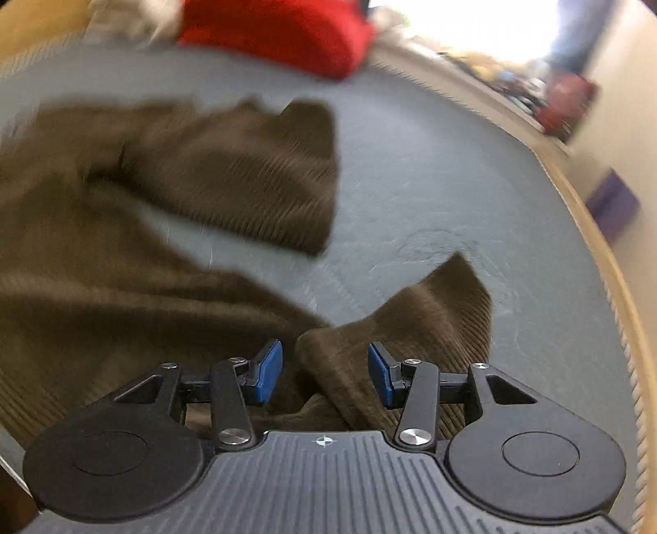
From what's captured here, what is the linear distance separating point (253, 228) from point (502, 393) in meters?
0.276

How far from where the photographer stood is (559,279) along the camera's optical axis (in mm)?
467

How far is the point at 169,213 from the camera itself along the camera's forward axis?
0.288 meters

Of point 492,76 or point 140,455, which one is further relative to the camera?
point 492,76

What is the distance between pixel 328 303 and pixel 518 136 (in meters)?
1.423

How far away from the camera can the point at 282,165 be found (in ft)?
1.149

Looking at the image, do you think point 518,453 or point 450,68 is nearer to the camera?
point 518,453

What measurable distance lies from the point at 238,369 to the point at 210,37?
106.2 cm

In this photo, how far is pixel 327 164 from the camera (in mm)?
395

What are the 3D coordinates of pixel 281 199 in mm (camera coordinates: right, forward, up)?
(-50, 330, 87)

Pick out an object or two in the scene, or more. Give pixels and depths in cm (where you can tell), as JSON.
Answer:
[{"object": "pants", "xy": [123, 255], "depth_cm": 24.0}, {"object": "hem", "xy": [415, 329]}]

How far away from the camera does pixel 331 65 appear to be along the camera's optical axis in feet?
2.343

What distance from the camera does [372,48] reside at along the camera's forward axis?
1083 mm

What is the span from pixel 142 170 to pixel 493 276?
0.475 m

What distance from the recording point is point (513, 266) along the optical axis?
429mm

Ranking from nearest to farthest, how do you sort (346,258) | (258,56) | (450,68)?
(346,258), (258,56), (450,68)

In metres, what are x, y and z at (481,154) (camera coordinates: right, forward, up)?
(0.439, 0.742, 0.351)

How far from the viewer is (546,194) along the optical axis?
30.80 inches
